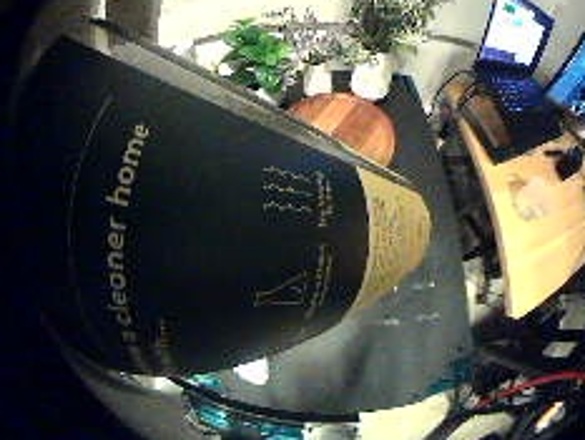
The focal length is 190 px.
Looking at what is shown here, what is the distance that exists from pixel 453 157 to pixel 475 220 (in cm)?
44.0

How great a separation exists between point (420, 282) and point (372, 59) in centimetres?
44.8

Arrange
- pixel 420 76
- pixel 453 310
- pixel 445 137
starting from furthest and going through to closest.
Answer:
pixel 420 76, pixel 445 137, pixel 453 310

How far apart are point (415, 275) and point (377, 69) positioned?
1.429ft

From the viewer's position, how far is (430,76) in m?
0.402

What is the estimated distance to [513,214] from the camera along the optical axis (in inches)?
10.42

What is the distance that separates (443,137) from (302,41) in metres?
0.434

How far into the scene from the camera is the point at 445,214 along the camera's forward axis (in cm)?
30.9

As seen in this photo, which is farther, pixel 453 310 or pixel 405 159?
pixel 405 159

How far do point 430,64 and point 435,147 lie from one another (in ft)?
1.176

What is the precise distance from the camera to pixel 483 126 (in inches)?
12.15

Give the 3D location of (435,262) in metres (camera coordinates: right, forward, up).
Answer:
(0.263, 0.301, -0.102)

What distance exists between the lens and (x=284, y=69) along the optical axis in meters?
0.290

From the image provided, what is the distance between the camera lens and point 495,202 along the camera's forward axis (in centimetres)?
28.5

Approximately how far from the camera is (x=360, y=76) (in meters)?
0.319

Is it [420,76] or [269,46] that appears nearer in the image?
[269,46]

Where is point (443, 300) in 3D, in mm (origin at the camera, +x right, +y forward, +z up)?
(267, 285, -179)

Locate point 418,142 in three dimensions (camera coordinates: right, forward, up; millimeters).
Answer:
(296, 349, 174)

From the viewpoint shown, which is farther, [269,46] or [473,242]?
[473,242]

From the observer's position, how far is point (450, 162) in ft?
2.831

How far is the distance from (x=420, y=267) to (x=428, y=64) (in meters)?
0.645

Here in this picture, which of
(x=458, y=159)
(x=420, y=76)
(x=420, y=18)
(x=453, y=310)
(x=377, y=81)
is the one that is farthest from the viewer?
(x=458, y=159)

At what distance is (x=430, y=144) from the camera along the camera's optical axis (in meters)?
0.341
